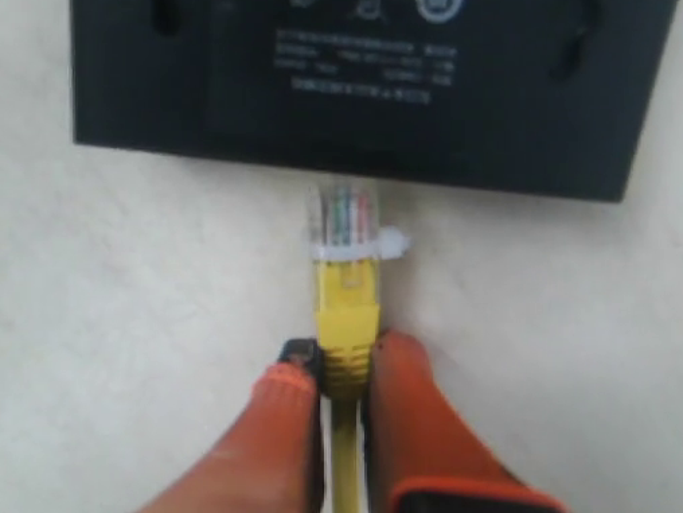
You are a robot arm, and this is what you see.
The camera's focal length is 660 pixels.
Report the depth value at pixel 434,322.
around 13.2 centimeters
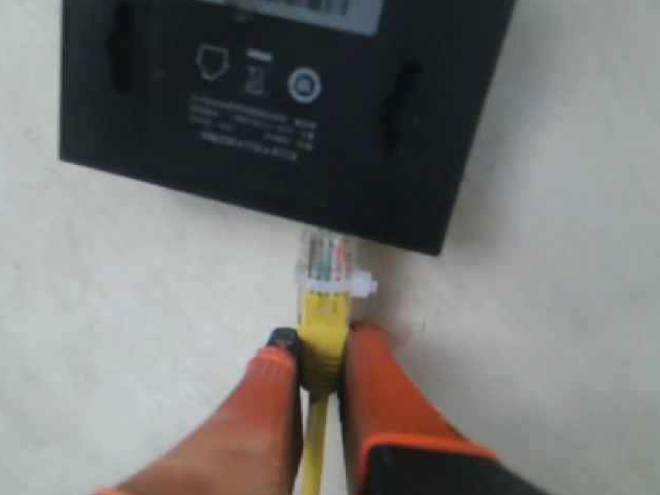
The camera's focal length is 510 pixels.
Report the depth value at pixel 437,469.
around 6.7 centimeters
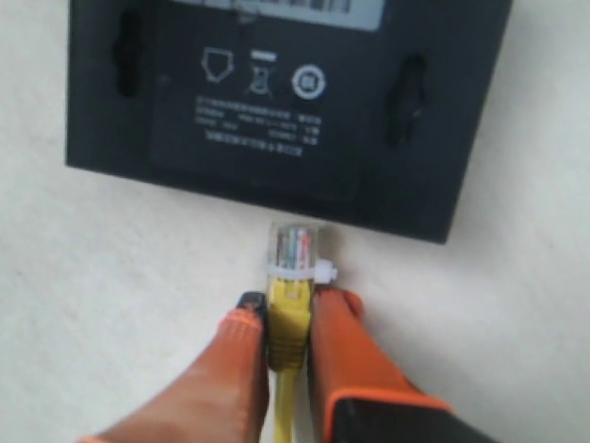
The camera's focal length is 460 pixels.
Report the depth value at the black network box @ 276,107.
around 9.3 centimeters
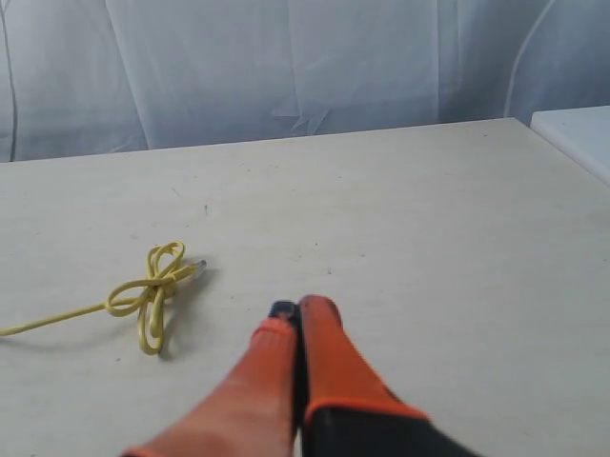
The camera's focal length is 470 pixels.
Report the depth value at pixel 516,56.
around 70.9 centimeters
